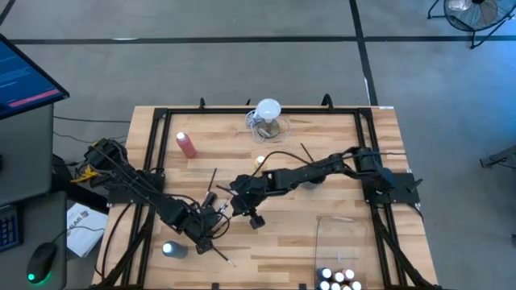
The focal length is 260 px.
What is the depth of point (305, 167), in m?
0.747
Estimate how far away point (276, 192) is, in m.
0.780
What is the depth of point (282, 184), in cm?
77.0
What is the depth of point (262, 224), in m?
0.855
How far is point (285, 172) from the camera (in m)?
0.779
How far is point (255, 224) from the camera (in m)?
0.838
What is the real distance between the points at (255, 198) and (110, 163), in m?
0.439
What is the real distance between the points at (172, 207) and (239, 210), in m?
0.204
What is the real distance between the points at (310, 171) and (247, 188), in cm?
18.9
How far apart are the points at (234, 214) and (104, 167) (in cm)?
44.5
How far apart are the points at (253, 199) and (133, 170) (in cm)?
37.2
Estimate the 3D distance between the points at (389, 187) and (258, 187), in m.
0.467
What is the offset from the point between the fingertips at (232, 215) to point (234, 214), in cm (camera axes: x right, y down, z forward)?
0.7, -0.7, -1.4
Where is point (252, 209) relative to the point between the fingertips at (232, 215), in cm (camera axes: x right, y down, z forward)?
7.4, -3.5, -5.7
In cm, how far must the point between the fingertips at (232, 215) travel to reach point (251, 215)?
10.1
